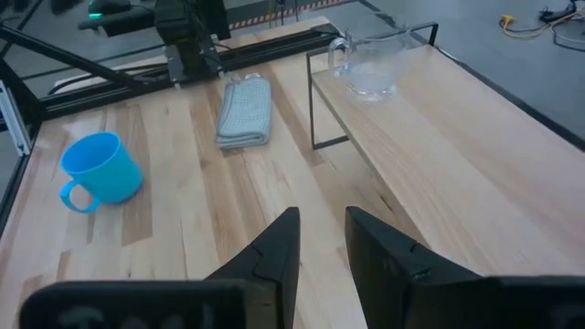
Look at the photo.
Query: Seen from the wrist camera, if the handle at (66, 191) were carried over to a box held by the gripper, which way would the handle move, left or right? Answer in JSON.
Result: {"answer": "right"}
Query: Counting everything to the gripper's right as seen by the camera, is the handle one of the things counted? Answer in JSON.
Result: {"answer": "no"}
